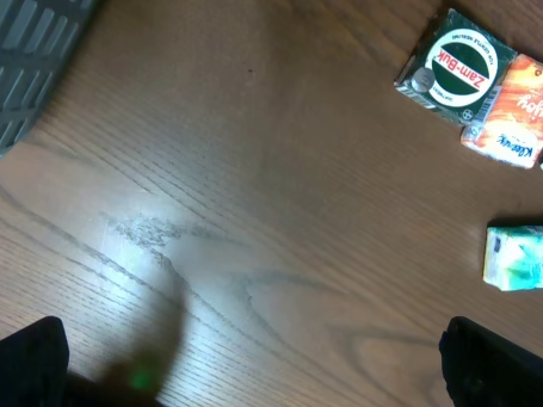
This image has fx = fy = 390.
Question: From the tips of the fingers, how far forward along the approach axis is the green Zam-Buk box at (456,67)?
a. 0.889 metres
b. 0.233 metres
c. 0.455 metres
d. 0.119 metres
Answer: b

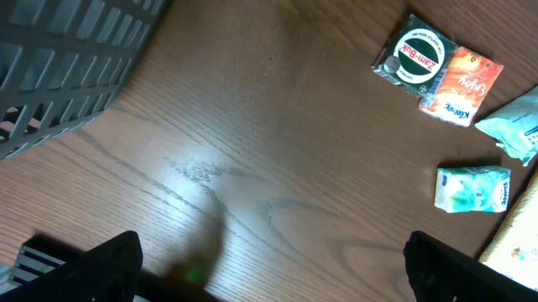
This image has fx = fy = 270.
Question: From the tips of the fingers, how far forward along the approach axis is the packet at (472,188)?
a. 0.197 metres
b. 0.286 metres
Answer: a

